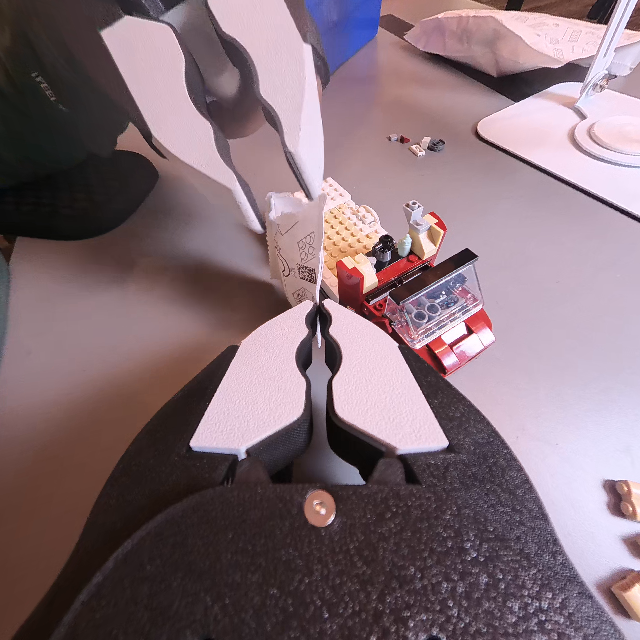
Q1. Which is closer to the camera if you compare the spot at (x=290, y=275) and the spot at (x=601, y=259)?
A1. The spot at (x=290, y=275).

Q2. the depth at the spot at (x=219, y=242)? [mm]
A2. Around 238 mm.

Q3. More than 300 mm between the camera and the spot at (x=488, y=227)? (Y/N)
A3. N.

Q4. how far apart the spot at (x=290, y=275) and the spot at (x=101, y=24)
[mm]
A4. Around 121 mm.

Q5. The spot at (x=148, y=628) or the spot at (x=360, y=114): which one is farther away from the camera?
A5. The spot at (x=360, y=114).

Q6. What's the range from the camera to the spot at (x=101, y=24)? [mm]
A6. Around 104 mm.

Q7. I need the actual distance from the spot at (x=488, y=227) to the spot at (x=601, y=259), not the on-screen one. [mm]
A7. Around 78 mm.

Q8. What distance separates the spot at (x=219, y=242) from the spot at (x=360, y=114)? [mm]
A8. Around 247 mm.

